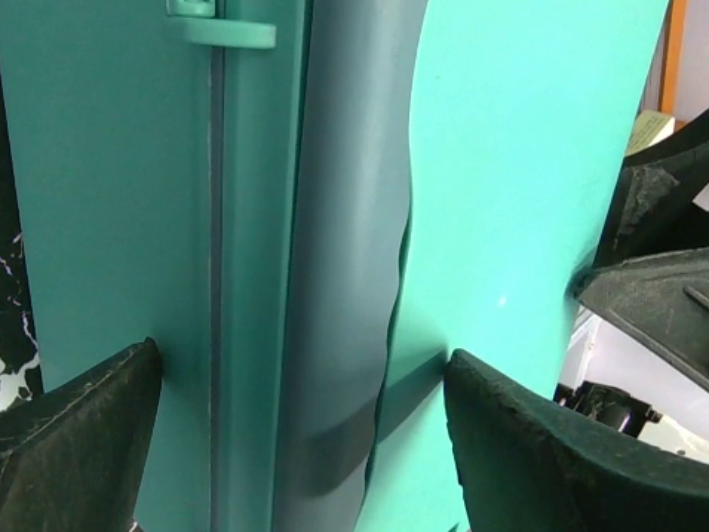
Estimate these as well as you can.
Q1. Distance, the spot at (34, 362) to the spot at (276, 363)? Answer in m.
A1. 0.165 m

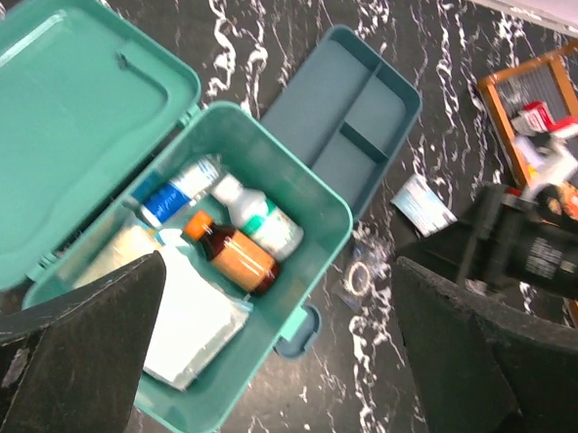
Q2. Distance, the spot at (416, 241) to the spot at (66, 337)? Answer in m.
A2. 0.346 m

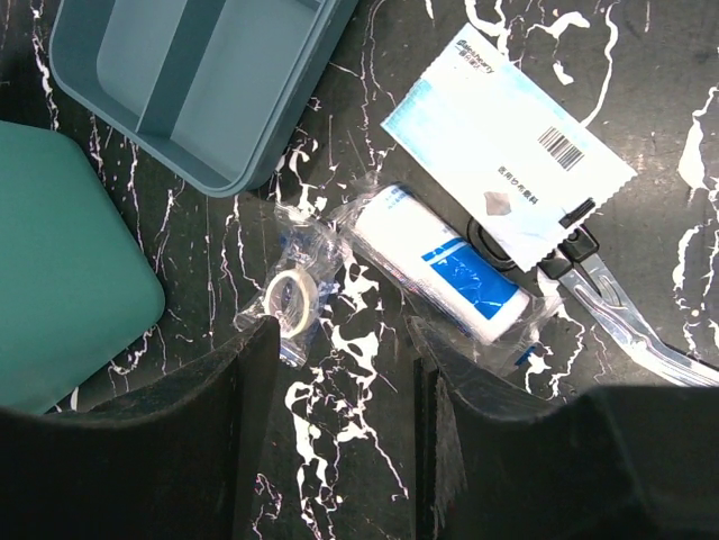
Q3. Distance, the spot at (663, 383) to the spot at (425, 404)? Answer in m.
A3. 0.156 m

